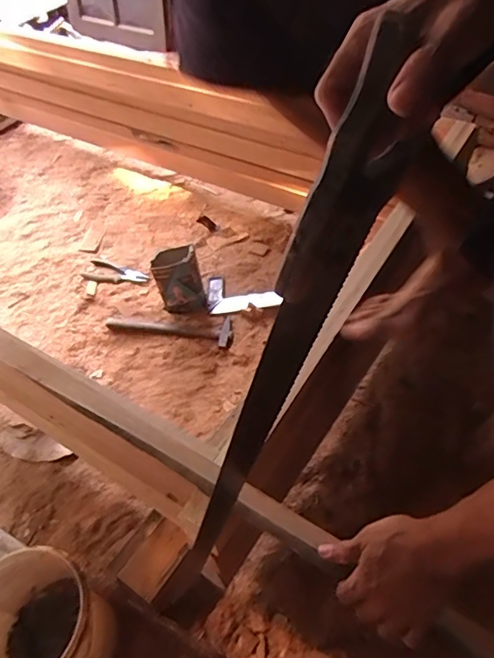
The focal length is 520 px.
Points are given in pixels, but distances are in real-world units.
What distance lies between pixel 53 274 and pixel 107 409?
82.4cm

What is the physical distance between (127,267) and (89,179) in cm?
45.0

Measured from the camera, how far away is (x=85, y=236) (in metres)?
1.469

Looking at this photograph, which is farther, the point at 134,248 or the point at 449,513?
the point at 134,248

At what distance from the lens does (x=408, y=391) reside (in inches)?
41.98

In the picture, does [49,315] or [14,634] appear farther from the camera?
[49,315]

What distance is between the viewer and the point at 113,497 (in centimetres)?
98.2

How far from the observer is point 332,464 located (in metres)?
1.012

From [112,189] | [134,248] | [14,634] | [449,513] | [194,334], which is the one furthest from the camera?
[112,189]

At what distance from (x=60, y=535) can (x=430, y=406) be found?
73.3 cm

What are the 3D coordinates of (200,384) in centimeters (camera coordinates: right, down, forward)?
(-10.3, 12.1, 113.7)

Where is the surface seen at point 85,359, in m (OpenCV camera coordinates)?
(-0.376, 0.071, 1.204)

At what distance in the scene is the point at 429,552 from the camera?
434mm

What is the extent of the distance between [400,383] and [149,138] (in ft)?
3.266

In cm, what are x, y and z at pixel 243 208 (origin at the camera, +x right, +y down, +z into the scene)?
(-1.0, -35.1, 151.2)

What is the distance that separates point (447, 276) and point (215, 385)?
0.635m

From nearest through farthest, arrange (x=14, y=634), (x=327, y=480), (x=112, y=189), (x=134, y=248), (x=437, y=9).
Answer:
(x=437, y=9), (x=14, y=634), (x=327, y=480), (x=134, y=248), (x=112, y=189)

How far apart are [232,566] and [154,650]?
0.558ft

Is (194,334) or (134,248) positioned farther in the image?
(134,248)

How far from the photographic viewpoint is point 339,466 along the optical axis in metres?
1.009

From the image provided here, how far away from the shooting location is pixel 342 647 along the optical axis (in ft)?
2.624

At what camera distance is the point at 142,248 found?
143.7 centimetres

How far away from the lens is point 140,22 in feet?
8.141
